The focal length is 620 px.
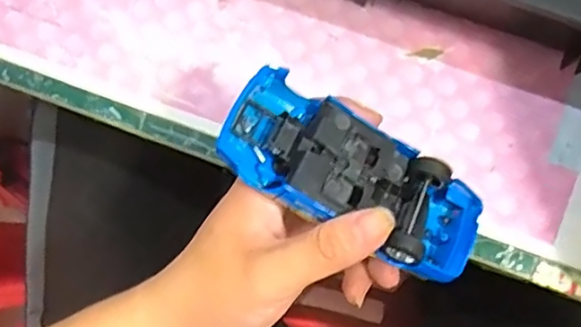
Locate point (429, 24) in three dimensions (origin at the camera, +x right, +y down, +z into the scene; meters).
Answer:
(0.090, -0.090, 0.401)

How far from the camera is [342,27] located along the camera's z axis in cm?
40.4

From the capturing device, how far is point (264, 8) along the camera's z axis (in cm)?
40.6

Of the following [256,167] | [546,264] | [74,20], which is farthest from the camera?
[74,20]

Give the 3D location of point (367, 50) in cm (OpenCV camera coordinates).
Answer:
(5.0, -7.3, 40.2)

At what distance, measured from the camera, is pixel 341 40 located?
403mm

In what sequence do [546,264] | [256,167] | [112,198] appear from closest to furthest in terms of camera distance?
[256,167] < [546,264] < [112,198]

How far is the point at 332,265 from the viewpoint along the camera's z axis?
0.270 metres

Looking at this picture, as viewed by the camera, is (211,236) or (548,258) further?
(548,258)

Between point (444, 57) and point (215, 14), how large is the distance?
152mm

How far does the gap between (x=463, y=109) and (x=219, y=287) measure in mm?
204

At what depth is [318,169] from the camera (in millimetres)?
282

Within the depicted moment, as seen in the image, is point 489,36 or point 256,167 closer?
point 256,167

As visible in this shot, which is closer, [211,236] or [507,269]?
[211,236]

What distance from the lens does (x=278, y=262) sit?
0.890ft

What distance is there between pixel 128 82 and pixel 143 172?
10.9 centimetres

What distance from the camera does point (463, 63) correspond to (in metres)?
0.399

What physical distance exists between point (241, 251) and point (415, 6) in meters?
0.211

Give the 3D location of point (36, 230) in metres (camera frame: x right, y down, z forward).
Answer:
(-0.216, 0.057, 0.526)

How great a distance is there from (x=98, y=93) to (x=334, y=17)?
16.4 centimetres

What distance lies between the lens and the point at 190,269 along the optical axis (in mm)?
298

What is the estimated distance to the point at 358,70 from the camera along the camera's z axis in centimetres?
40.1
